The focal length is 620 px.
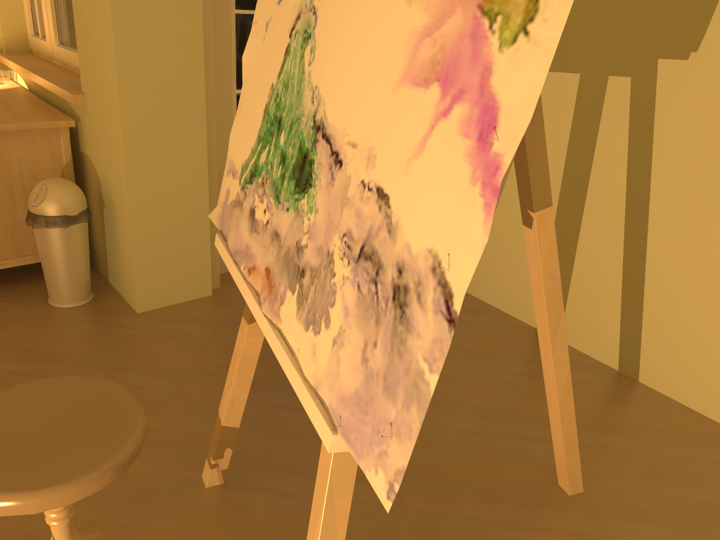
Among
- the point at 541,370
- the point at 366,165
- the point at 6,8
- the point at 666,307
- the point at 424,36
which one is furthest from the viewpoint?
the point at 6,8

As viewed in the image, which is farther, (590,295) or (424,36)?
(590,295)

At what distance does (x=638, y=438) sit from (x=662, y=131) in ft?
3.43

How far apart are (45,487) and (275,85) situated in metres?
0.84

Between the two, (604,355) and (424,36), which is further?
(604,355)

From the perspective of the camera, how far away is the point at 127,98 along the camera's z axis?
2.30 meters

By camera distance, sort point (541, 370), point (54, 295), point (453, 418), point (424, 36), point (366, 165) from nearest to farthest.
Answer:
1. point (424, 36)
2. point (366, 165)
3. point (453, 418)
4. point (541, 370)
5. point (54, 295)

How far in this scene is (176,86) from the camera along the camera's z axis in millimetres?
2395

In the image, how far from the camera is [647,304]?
2317mm

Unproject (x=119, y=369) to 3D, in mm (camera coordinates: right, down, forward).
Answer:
(-867, 359, 2251)

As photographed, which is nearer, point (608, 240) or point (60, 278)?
point (608, 240)

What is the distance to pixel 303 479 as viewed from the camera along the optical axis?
5.92 ft

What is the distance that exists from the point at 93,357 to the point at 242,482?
890 mm

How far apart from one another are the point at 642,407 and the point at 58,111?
8.97 feet

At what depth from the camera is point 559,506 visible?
1775 millimetres

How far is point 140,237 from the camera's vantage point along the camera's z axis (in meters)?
2.53

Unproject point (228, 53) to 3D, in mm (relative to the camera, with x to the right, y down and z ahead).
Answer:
(-562, -930, 2673)

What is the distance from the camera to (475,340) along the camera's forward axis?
2615mm

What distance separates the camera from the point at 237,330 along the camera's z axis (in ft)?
8.40

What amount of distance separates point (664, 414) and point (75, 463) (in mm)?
1960

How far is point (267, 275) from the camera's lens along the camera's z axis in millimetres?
1203

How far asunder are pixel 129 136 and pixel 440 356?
6.63ft

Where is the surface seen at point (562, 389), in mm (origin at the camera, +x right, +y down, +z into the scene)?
(524, 308, 1610)
